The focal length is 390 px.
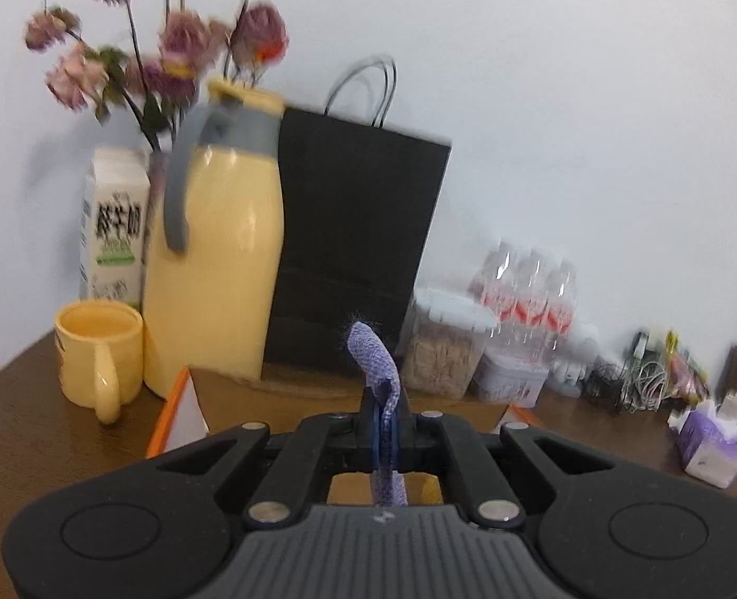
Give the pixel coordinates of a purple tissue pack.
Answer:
(711,444)

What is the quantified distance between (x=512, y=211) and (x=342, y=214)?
30.0cm

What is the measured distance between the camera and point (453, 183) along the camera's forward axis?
1.903 feet

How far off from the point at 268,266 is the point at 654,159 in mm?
750

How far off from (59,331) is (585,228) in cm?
77.5

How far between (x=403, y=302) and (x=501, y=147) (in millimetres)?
307

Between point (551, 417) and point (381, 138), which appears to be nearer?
point (381, 138)

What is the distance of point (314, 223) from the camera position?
18.71 inches

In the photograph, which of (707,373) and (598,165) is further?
(707,373)

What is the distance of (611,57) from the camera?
0.53 meters

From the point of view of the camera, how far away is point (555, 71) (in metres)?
0.54

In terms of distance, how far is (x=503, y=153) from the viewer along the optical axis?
1.878 ft

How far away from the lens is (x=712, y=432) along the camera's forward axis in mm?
402

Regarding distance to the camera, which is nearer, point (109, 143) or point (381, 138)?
point (381, 138)

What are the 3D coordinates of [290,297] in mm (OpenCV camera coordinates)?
(-99, -3, 493)

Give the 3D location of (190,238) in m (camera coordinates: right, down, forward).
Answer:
(-0.153, -0.052, 0.310)

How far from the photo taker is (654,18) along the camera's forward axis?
1.645ft

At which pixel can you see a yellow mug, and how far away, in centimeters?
(97, 355), 27.1 centimeters

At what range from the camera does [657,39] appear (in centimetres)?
51.8

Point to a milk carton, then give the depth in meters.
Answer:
[116,229], 0.380 meters
